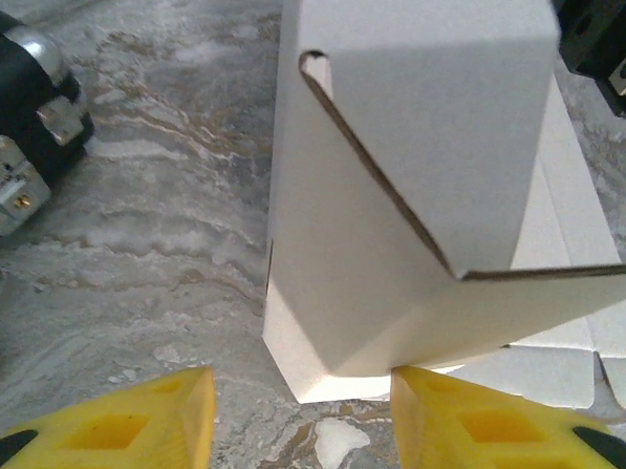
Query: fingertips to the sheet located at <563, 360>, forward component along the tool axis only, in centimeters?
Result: 7.6 centimeters.
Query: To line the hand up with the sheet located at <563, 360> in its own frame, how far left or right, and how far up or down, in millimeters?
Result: 121 millimeters to the right, then 61 millimeters down.
